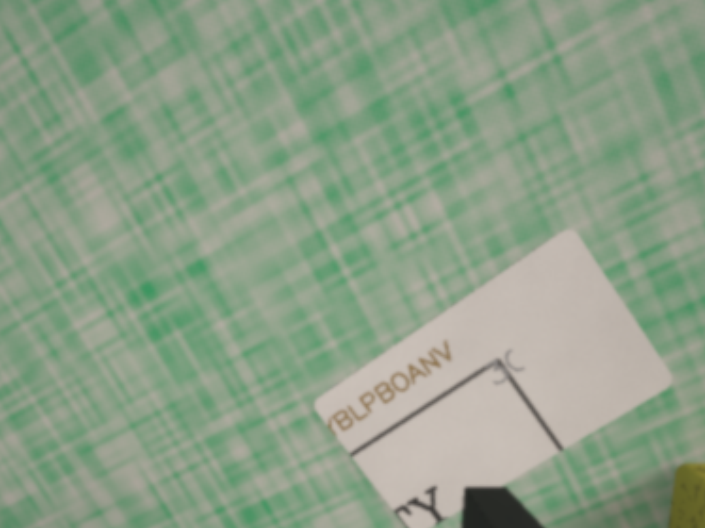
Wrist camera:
Quick one: depth of the card at (494, 383)?

around 193 mm

How far are the card at (494, 383) and the spot at pixel (25, 412) from each other?

around 143 mm

Depth reading at the spot at pixel (213, 306)?

around 188 mm

